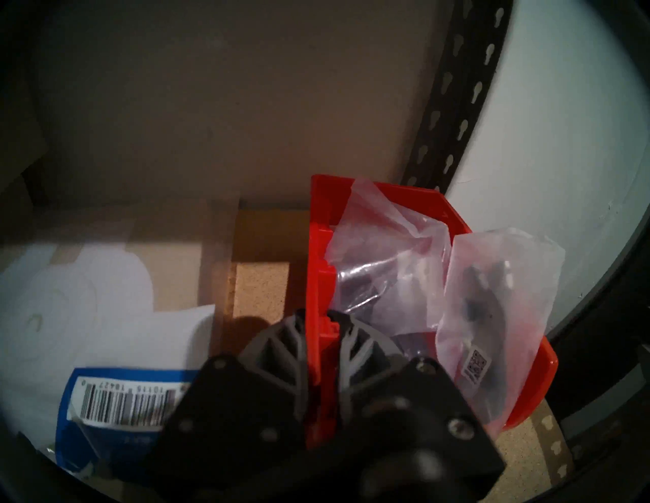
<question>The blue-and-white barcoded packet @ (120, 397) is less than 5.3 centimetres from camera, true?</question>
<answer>No.</answer>
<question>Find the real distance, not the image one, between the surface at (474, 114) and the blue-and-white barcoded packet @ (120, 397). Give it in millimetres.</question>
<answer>About 320 millimetres.</answer>
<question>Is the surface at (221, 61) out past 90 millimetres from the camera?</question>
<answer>Yes.</answer>
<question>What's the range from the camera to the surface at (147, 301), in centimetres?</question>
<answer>About 11 centimetres.</answer>
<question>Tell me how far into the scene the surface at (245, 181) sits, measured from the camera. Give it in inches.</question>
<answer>About 11 inches.</answer>
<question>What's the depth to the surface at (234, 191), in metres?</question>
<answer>About 0.28 metres.</answer>
